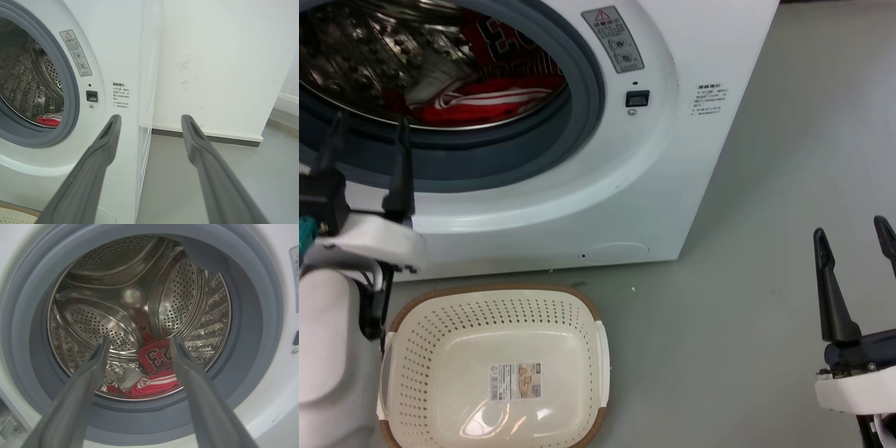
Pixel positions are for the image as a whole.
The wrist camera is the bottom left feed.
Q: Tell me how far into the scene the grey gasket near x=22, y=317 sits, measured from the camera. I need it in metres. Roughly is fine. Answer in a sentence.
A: Along the camera's viewing axis, the grey gasket near x=22, y=317 is 0.14 m out.
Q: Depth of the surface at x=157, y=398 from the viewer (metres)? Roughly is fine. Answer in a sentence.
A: The distance from the camera to the surface at x=157, y=398 is 0.34 m.
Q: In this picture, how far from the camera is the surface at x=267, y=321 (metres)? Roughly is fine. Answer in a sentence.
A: The range from the camera to the surface at x=267, y=321 is 0.19 m.
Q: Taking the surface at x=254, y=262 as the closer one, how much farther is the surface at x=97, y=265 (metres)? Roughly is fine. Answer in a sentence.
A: How much farther the surface at x=97, y=265 is than the surface at x=254, y=262 from the camera: 0.31 m.
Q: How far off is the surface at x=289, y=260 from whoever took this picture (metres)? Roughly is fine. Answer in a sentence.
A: The scene depth at the surface at x=289, y=260 is 0.16 m.
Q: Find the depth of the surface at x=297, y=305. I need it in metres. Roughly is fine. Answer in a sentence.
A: From where the picture was taken, the surface at x=297, y=305 is about 0.19 m away.
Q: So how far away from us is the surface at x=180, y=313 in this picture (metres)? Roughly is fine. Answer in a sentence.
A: The distance from the camera to the surface at x=180, y=313 is 0.60 m.
